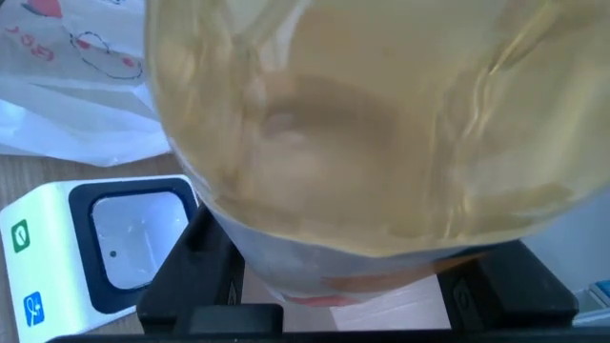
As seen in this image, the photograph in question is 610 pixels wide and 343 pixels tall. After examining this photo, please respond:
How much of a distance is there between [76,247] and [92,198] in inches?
1.32

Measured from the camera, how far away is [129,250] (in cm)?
21.3

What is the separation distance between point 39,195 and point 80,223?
29 millimetres

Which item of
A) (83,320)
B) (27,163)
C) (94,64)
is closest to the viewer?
(83,320)

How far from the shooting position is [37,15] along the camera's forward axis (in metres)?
0.278

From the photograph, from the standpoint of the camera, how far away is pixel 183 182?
267 mm

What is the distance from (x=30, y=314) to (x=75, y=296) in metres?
0.032

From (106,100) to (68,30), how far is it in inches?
2.85

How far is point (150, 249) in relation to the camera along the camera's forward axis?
0.735 feet

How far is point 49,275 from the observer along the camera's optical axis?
0.182 metres

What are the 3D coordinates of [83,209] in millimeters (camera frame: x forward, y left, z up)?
(200, 143, -25)

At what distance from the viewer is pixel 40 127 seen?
8.01 inches

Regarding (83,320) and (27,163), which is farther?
(27,163)

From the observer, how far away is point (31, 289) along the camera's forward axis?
0.185m

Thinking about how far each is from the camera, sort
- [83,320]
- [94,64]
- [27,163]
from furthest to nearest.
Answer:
[94,64]
[27,163]
[83,320]

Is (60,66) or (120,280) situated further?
(60,66)

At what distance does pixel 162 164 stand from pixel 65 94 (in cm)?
10.1

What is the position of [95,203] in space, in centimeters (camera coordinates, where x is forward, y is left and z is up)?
(20.8, 14.0, -2.2)

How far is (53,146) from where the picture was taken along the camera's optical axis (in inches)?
8.30

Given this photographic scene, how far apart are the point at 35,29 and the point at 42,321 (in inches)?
9.86

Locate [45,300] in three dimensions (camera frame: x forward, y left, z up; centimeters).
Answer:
(18.1, 15.2, -7.6)

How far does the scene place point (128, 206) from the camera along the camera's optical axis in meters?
0.225

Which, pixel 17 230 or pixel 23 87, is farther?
pixel 23 87
